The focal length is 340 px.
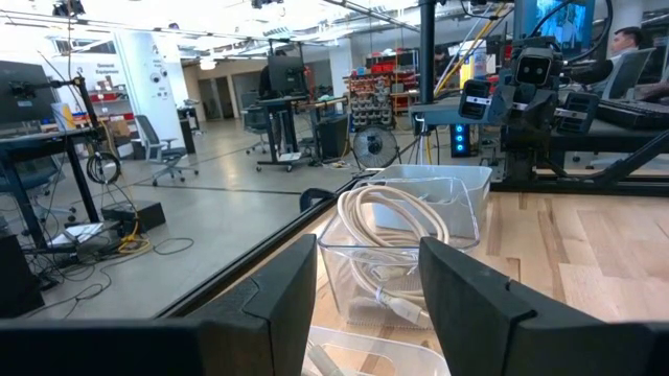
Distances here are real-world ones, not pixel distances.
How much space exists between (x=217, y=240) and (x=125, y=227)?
1.017 meters

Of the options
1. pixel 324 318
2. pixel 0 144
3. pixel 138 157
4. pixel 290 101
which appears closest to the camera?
pixel 324 318

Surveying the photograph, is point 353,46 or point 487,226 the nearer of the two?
point 487,226

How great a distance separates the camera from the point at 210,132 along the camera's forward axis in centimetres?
519.6

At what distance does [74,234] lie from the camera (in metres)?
2.500

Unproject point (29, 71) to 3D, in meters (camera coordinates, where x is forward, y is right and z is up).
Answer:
(2.266, -2.078, 0.823)

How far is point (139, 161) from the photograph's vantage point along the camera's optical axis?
4.396 m

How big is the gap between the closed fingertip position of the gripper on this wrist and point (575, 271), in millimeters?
338

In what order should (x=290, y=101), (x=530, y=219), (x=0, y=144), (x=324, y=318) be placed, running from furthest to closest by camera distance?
(x=290, y=101)
(x=0, y=144)
(x=530, y=219)
(x=324, y=318)

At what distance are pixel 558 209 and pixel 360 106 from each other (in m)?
3.191

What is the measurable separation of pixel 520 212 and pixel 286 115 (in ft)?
10.944

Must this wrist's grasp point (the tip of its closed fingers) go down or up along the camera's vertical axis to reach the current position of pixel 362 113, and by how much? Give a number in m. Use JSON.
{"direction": "up", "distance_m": 0.847}

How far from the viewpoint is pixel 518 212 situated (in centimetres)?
47.5

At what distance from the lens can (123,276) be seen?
6.802 feet

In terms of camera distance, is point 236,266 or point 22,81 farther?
point 22,81

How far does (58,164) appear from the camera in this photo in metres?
2.828

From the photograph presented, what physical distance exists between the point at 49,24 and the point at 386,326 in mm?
5032

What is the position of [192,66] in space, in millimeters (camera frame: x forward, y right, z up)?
(5028, -2159, 1897)

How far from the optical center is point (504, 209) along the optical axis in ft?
1.621

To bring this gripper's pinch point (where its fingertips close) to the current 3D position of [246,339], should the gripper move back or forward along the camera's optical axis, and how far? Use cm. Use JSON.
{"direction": "back", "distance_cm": 6.1}

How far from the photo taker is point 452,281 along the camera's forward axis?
8.1 cm

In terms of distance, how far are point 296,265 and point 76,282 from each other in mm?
2655

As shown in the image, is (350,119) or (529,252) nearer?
(529,252)

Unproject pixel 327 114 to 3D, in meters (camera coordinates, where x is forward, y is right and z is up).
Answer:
(3.884, -0.111, 0.903)

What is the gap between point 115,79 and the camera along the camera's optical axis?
424.0cm

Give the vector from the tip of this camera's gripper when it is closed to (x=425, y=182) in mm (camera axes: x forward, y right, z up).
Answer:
(353, 111, 34)

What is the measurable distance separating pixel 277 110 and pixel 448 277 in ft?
11.920
